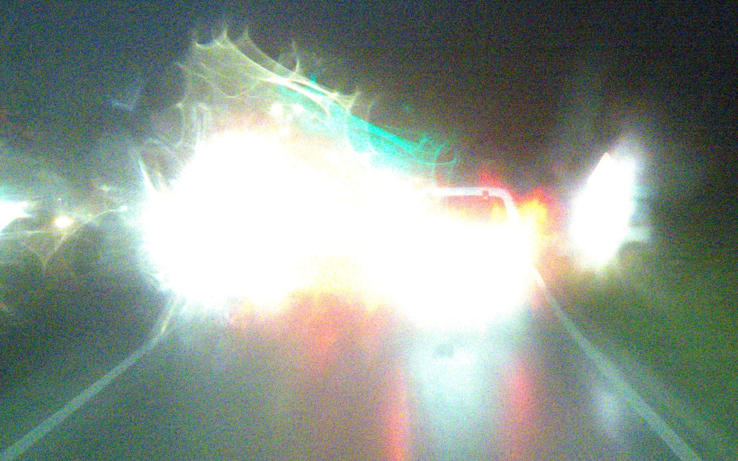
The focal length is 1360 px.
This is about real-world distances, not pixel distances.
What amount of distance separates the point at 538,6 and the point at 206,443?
82.5 ft

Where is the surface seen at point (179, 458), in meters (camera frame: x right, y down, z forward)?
(-1.19, 1.42, 8.52)

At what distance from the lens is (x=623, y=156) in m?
32.6

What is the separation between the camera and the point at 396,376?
16.4 metres

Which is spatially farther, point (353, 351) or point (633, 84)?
point (633, 84)

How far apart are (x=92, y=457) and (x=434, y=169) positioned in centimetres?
853

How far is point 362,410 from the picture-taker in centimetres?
1620

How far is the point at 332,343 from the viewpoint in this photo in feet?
53.2

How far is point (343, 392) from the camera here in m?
16.3

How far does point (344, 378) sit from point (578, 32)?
60.3ft

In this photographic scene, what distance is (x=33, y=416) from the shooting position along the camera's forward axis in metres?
10.4

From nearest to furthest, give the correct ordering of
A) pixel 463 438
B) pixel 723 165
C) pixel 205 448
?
1. pixel 205 448
2. pixel 463 438
3. pixel 723 165

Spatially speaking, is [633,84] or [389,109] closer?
[389,109]

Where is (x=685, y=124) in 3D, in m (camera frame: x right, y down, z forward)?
(7.53, -2.49, 32.27)

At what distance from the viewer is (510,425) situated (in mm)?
16140

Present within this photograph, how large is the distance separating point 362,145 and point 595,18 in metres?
17.4

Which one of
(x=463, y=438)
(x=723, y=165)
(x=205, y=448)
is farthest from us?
(x=723, y=165)

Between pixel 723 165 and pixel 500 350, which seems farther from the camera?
pixel 723 165

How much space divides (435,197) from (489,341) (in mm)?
1837

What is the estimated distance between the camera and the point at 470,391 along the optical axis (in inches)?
638

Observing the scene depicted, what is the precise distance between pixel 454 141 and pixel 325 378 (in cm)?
322

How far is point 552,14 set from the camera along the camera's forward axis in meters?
32.6

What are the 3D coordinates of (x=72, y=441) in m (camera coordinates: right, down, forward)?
(-1.99, 1.41, 9.08)
